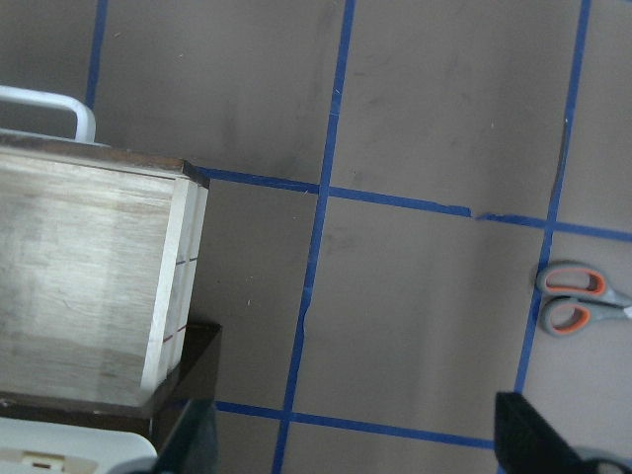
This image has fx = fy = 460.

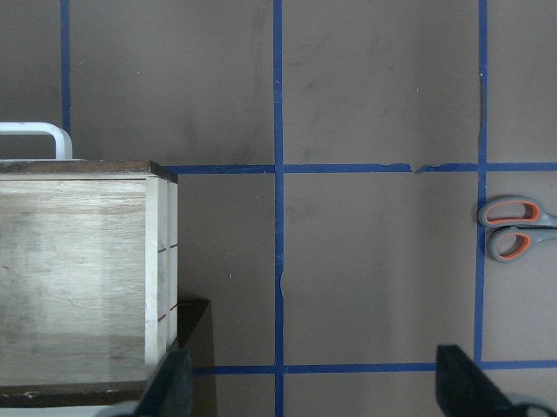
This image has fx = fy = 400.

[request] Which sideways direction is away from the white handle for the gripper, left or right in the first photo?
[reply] Right
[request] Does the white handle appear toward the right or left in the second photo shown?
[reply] Left
